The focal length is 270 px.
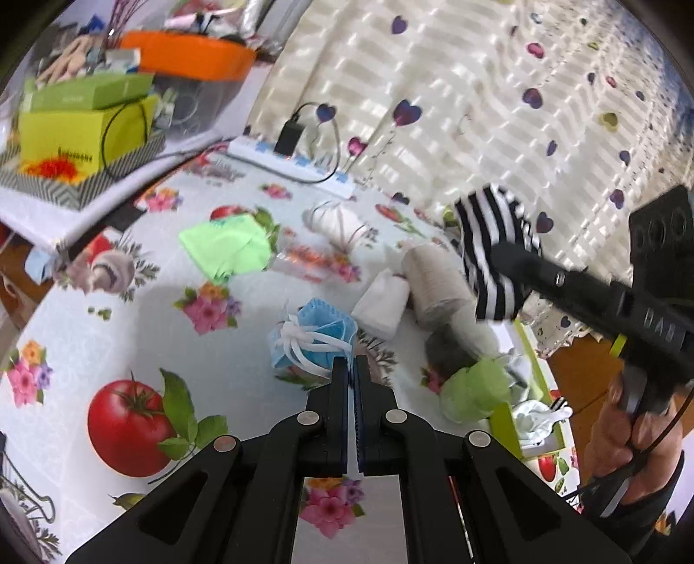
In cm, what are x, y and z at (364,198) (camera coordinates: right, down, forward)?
(3.9, -20.6, 54.6)

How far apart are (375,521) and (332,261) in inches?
11.09

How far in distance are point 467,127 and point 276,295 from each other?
0.556m

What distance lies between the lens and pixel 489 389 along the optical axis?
0.207 m

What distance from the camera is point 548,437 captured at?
274 millimetres

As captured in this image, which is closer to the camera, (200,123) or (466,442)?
(466,442)

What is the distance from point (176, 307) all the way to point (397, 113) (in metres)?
0.545

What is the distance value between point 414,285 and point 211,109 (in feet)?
1.840

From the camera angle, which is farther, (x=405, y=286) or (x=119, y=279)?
(x=405, y=286)

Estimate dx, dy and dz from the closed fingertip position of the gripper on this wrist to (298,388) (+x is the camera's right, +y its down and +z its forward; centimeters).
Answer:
(-3.7, 3.8, 6.6)

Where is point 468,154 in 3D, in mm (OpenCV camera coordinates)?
(295, -339, 534)

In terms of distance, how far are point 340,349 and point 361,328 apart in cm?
14.1

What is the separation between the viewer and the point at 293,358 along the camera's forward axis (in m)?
0.128

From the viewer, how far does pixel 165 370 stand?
15.2cm

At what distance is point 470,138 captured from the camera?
19.86 inches

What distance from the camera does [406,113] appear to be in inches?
18.26

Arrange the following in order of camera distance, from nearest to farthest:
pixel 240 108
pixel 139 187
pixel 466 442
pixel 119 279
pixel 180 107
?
pixel 466 442, pixel 119 279, pixel 139 187, pixel 180 107, pixel 240 108

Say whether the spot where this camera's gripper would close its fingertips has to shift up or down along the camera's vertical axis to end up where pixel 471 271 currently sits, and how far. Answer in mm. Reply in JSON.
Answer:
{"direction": "up", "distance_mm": 47}

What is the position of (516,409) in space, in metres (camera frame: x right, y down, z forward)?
(0.200, 0.135, 0.246)

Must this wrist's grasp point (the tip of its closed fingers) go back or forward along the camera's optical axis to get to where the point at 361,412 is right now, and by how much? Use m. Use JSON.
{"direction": "back", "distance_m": 0.047}

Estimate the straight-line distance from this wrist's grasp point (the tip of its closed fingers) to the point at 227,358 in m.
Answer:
0.106

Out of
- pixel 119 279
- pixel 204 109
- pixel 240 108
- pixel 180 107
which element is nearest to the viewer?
pixel 119 279

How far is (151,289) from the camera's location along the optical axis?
185 mm

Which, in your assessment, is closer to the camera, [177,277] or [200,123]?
[177,277]

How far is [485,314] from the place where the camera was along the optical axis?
12.5 centimetres

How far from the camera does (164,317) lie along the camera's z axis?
177 mm

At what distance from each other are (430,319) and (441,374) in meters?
0.066
